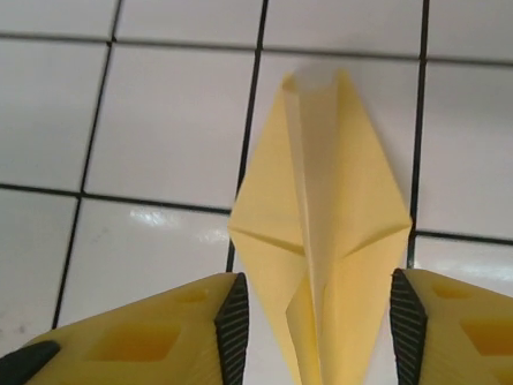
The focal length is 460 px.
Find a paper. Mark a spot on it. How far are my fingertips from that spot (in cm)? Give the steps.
Where the fingertips would meet: pixel (319, 295), depth ≈ 9.3 cm
Paper: pixel (318, 225), depth ≈ 24.7 cm
Ahead = object depth - fingertip depth = 24.7 - 9.3 = 15.4 cm
Right of the fingertips ≈ 0.3 cm
Down from the fingertips ≈ 1.9 cm
Straight-line distance = √(ahead² + right² + down²) = √(15.4² + 0.3² + 1.9²) = 15.5 cm
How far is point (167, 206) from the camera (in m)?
0.269
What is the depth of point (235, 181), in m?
0.268
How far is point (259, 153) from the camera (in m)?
0.269
